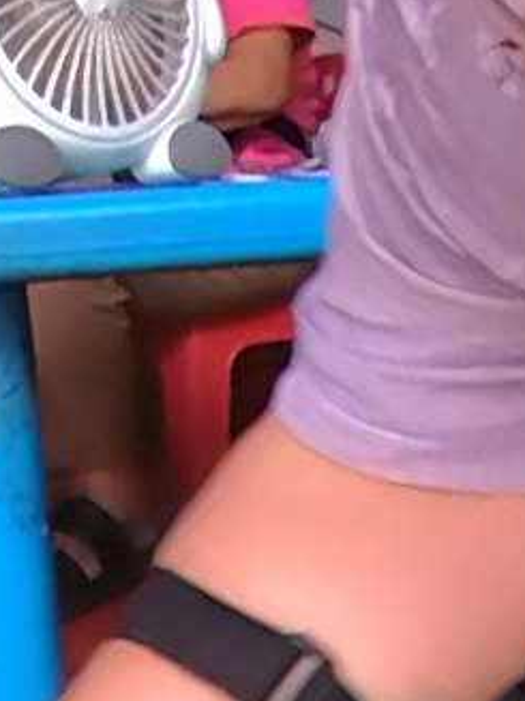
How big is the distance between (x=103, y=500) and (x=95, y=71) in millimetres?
733

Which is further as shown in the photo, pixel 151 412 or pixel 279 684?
pixel 151 412

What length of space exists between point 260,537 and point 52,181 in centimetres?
47.9

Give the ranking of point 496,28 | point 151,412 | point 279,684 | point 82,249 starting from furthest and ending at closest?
1. point 151,412
2. point 82,249
3. point 279,684
4. point 496,28

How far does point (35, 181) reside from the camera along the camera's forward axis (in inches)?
29.54

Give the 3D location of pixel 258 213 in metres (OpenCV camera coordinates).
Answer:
(-0.002, -0.067, 0.595)

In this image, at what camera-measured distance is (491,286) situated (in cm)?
28.1

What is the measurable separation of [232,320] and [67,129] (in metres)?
0.842

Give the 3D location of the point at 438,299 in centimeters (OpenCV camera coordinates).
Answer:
(4.2, -1.2, 29.1)

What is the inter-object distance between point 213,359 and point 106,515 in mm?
289

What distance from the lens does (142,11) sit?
87.7cm

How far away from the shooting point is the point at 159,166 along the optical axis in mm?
871

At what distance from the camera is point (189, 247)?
1.888ft

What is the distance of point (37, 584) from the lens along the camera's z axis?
63.3cm

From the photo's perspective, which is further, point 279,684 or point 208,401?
point 208,401

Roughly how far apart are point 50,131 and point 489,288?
1.780 feet

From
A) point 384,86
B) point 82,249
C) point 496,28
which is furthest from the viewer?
point 82,249

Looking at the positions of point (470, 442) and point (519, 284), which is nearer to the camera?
point (519, 284)

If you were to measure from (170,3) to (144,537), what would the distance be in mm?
781

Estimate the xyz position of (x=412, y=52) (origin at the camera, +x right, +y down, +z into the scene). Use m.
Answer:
(0.032, -0.063, 0.260)

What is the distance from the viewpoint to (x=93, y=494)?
4.641 ft

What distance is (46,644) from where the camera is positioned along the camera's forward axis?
63.7 cm

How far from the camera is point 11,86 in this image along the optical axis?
0.755 m
